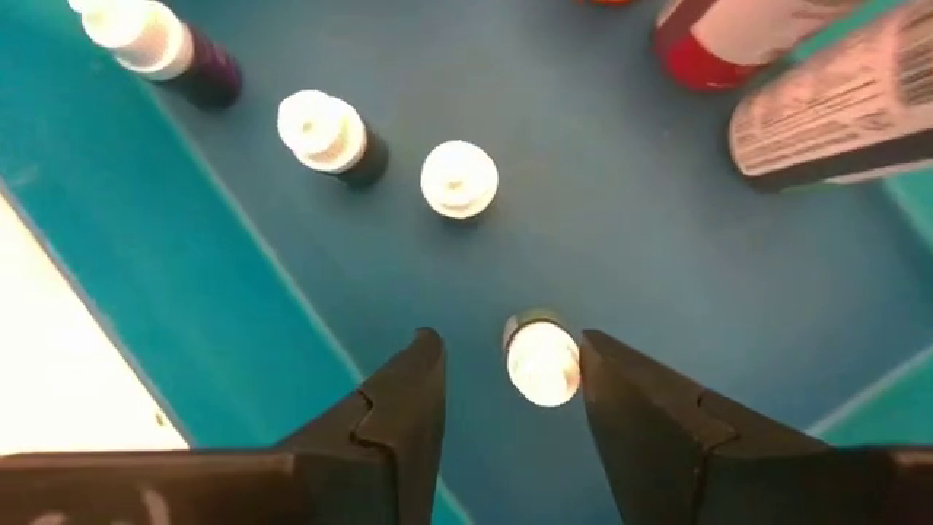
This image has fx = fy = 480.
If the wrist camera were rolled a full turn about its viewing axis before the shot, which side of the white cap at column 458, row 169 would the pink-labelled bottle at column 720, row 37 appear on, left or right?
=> Right
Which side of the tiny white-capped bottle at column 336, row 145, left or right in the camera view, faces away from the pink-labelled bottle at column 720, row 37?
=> Left
